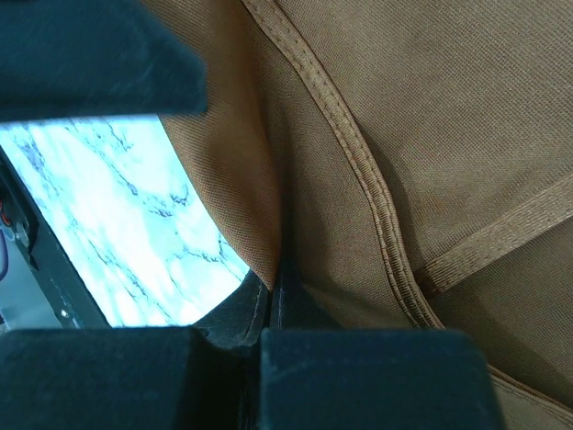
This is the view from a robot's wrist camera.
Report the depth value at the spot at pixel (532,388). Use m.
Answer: Approx. 0.096 metres
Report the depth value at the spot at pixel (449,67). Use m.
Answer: Approx. 0.094 metres
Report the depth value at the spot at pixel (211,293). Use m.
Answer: Approx. 0.202 metres
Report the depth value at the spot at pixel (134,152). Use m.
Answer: Approx. 0.212 metres
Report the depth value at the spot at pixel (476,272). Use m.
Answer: Approx. 0.098 metres
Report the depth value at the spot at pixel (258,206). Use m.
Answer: Approx. 0.120 metres
